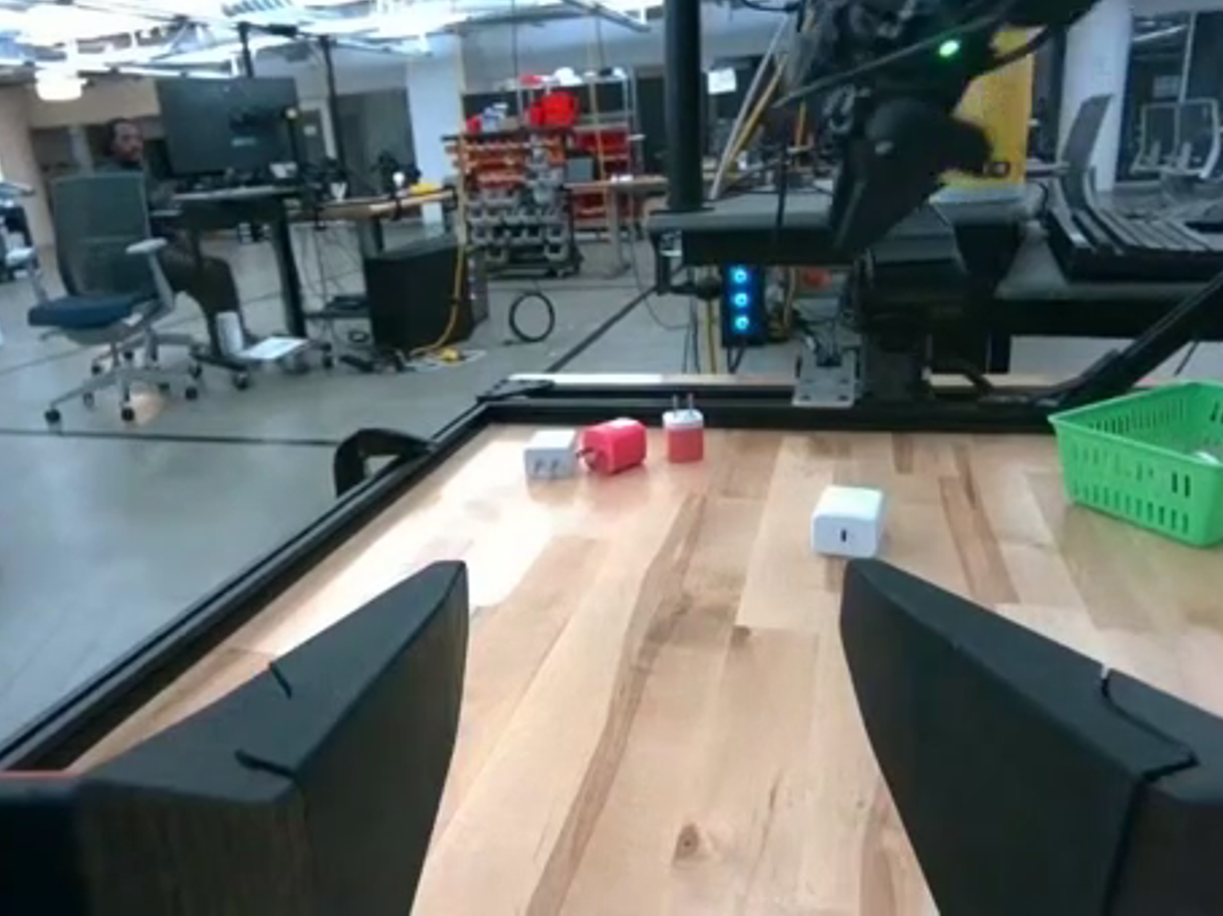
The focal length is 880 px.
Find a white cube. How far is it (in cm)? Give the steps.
Position in the image: (852, 507)
Opposite edges: (815, 519), (882, 525)
Size in the image = √((882 − 815)² + (525 − 519)²) = 67 px
Physical size ≈ 3.8 cm
Distance = focal length × physical size / size in the image = 880 × 3.8 / 67 = 49.9 cm
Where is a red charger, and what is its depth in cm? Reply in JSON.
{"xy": [612, 443], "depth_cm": 67.4}
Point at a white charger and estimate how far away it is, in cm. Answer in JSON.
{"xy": [553, 448], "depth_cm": 67.9}
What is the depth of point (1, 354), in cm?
540.5
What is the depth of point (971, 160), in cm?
48.3
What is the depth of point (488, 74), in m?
4.811
